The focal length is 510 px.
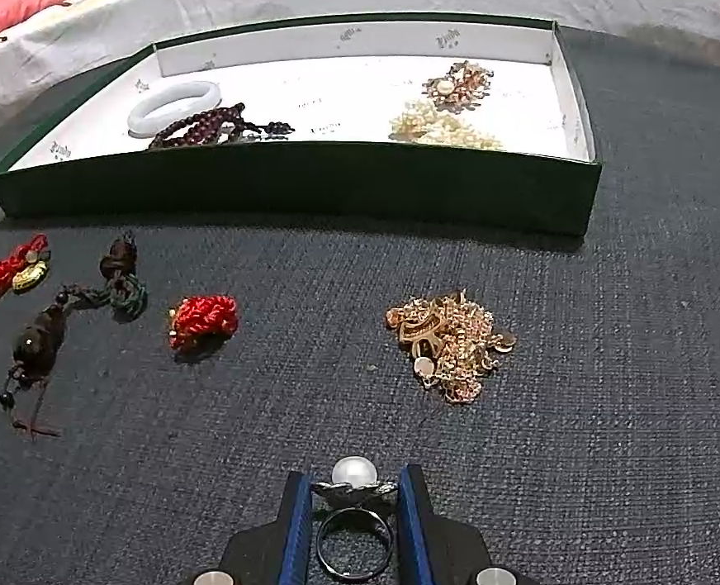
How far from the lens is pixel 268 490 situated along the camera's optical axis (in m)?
0.13

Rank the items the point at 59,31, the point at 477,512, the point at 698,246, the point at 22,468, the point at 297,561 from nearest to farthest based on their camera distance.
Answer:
the point at 297,561, the point at 477,512, the point at 22,468, the point at 698,246, the point at 59,31

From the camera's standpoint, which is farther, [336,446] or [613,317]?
[613,317]

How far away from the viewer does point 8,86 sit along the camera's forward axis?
2.143ft

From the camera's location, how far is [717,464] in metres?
0.12

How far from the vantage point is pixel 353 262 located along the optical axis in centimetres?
19.1

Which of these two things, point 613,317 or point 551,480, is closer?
point 551,480

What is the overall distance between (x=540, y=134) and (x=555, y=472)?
0.19 metres

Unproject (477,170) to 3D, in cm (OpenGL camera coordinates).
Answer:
(4.2, 4.5, -17.7)

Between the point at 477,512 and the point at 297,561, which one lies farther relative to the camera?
the point at 477,512

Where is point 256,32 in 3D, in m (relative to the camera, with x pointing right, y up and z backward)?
(-0.080, 0.209, -0.360)

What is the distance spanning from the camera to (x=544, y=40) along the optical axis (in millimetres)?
311

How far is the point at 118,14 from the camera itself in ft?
1.85

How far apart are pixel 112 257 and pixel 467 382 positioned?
150 millimetres

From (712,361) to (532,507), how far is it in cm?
8.6

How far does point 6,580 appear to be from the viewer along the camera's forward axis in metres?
0.11

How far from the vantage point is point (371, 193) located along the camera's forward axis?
7.80 inches

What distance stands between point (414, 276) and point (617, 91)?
0.806ft

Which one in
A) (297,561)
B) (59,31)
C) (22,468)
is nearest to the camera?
(297,561)

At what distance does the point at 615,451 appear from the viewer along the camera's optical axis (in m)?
0.12

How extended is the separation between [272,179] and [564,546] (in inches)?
6.69

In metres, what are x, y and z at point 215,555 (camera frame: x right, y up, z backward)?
(-0.039, -0.068, -0.116)

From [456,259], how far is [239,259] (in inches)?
3.35
